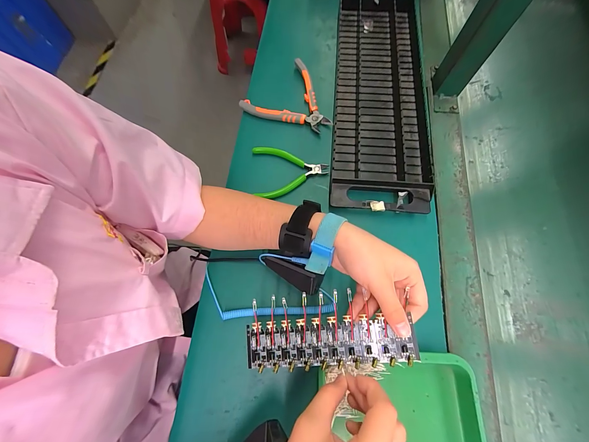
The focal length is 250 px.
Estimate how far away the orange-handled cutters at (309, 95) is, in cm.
41.1
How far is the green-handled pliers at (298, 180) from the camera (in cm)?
37.5
